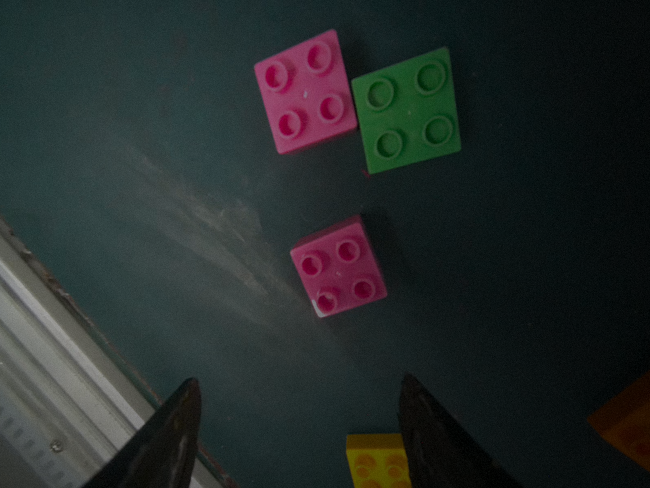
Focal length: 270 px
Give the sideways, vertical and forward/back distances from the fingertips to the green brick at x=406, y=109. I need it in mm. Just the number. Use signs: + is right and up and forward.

41, 84, 44

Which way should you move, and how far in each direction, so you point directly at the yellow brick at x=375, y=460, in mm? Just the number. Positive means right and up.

46, -74

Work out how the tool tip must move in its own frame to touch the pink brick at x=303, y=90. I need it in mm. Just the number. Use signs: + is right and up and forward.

5, 89, 53

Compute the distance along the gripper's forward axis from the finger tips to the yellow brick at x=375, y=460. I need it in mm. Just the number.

19

